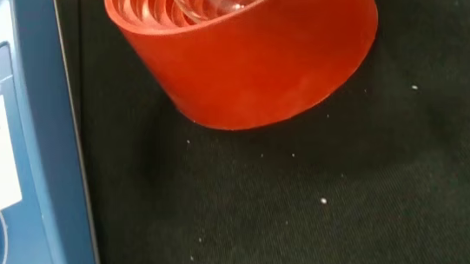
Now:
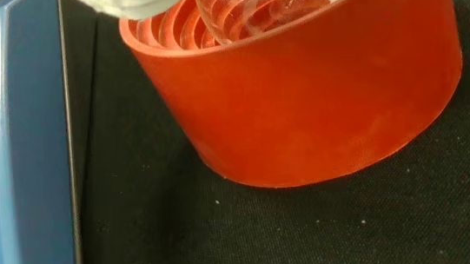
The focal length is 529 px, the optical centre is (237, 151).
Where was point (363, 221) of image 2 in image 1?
[293, 155]
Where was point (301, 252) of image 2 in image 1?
[249, 178]
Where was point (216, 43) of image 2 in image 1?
[184, 15]
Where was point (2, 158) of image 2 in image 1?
[24, 115]
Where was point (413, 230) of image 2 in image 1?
[326, 160]
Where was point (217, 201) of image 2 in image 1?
[188, 141]
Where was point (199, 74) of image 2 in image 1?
[168, 48]
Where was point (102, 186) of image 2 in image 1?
[96, 129]
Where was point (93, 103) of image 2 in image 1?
[83, 56]
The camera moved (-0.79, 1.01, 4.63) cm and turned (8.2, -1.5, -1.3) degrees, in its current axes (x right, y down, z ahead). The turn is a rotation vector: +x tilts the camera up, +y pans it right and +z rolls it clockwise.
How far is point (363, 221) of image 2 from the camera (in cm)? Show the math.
Match in image 1: (293, 155)
Lens distortion: small
With the camera's turn undone = (293, 155) rotated by (-8.2, 1.5, 1.3) degrees = (307, 233)
Disparity in x = 307 - 363 = -56 px
Pixels from centre = 307 - 237 = 70 px
Depth = (focal length * move right - pixels from centre * move ahead) / disparity = (529 * (-0.79) - 70 * 4.63) / (-56) = (-417.91 - 324.1) / (-56) = -742.01 / (-56) = 13.3 cm
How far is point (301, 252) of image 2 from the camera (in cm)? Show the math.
Match in image 1: (249, 178)
Lens distortion: small
With the camera's turn undone = (249, 178) rotated by (-8.2, 1.5, 1.3) degrees = (262, 255)
Disparity in x = 262 - 301 = -39 px
Pixels from centre = 262 - 237 = 25 px
Depth = (focal length * move right - pixels from centre * move ahead) / disparity = (529 * (-0.79) - 25 * 4.63) / (-39) = (-417.91 - 115.75) / (-39) = -533.66 / (-39) = 13.7 cm
